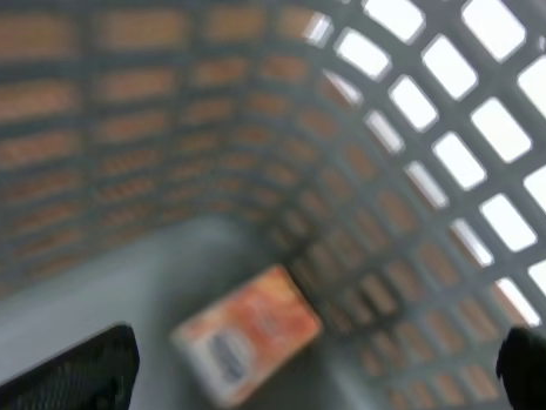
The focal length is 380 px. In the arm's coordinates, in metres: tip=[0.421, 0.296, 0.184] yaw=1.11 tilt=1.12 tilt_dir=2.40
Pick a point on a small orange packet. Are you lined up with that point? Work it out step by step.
Small orange packet: at (255, 328)
Going straight down, the gripper lands at: (176, 409)
Error right in the picture ≈ 0.034 m
Error up in the picture ≈ 0.045 m
Picture right, in the arm's axes = (cos(yaw), sin(yaw)) = (cos(1.11), sin(1.11)) = (0.445, 0.896)
Picture up, in the arm's axes = (-sin(yaw), cos(yaw)) = (-0.896, 0.445)
Move = error right × picture right + error up × picture up = 0.034 × (0.445, 0.896) + 0.045 × (-0.896, 0.445) = (-0.025, 0.050) m
New position = tip + move = (0.421, 0.296) + (-0.025, 0.050) = (0.396, 0.346) m
Length of the move = √((-0.025)² + 0.050²) = 0.056 m
Lined up (within 0.02 m)? 0.056 ≥ 0.02, so no
